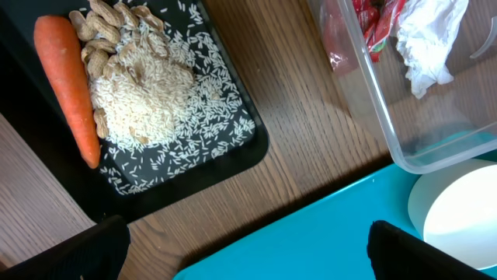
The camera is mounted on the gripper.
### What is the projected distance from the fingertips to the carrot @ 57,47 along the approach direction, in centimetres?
13.9cm.

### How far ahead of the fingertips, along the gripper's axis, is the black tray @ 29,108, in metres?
0.143m.

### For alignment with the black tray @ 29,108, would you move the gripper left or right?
Left.

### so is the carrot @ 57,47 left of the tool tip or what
Yep.

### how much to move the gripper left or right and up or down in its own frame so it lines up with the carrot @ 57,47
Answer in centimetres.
15.2cm to the left; 5.2cm up.

